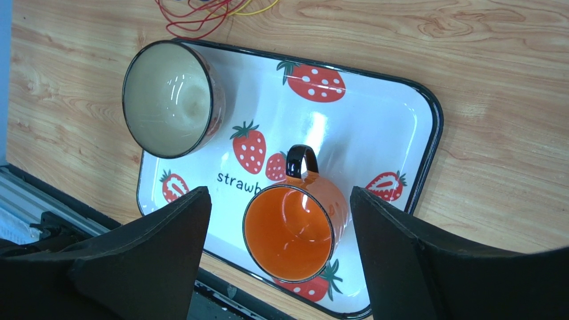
- please estimate depth for the spot at x=167, y=67
- ~34.1 centimeters
- please estimate depth for the bowl at pixel x=167, y=100
- ~36.8 centimeters
- please estimate depth for the spot at x=112, y=126
- ~45.0 centimeters
- please estimate depth for the spot at x=200, y=269
- ~41.8 centimeters
- please estimate depth for the spot at x=202, y=282
- ~42.7 centimeters
- please estimate depth for the orange cup at pixel x=290, y=230
- ~33.3 centimeters
- Judging from the image, how far is the bowl at pixel x=167, y=100 from the orange cup at pixel x=290, y=230?
- ~22.6 centimeters
